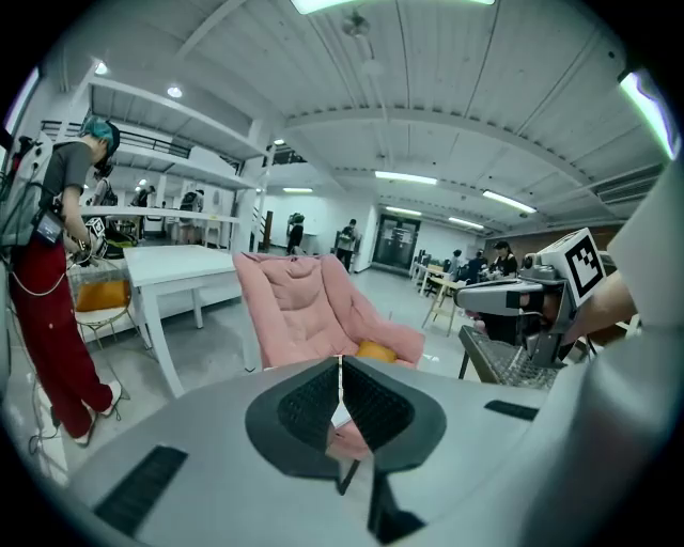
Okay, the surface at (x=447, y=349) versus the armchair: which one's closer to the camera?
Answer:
the armchair
